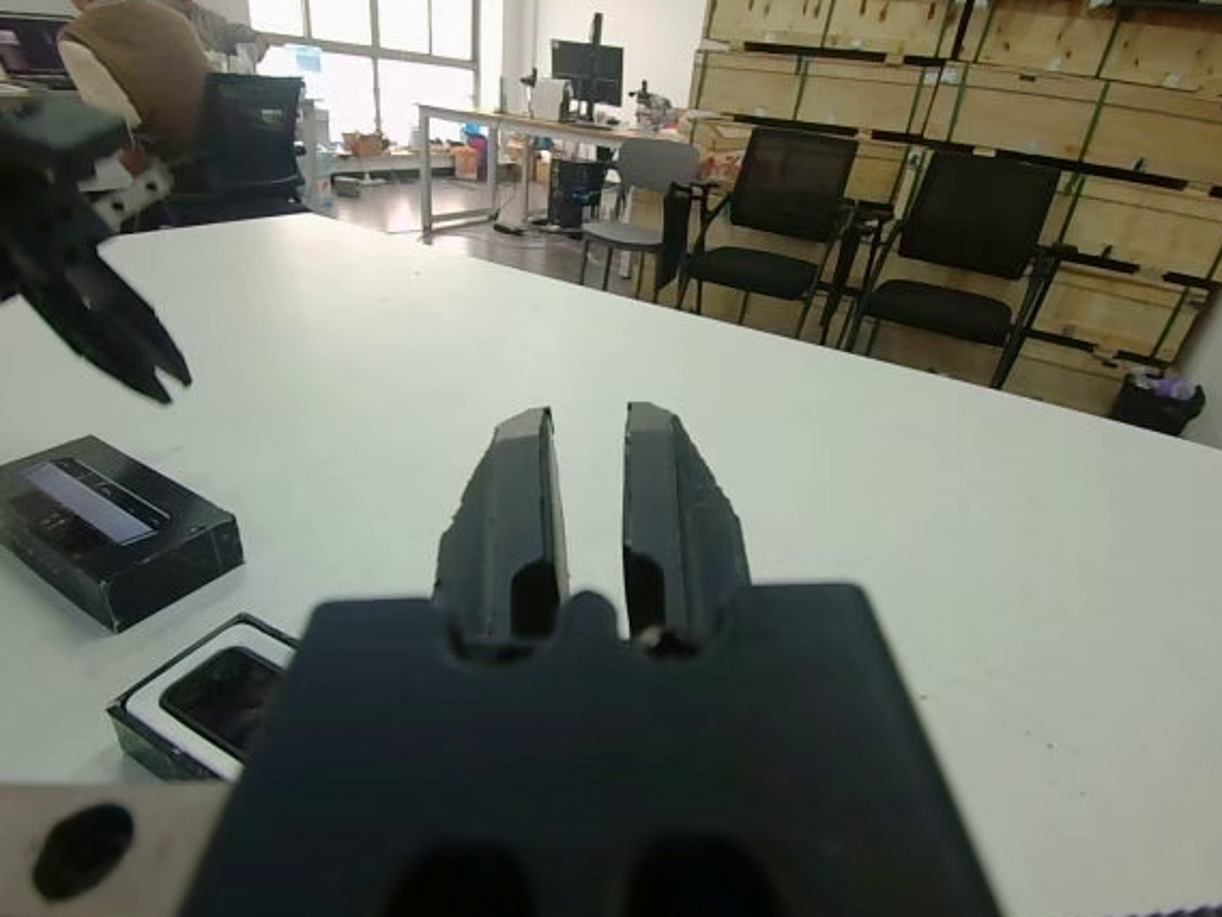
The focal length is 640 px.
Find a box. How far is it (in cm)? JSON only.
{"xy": [110, 531], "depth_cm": 25.0}
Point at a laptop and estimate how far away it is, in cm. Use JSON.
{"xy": [24, 39], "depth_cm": 208.7}
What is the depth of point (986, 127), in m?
2.341
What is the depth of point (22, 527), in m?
0.250
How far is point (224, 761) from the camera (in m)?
0.179
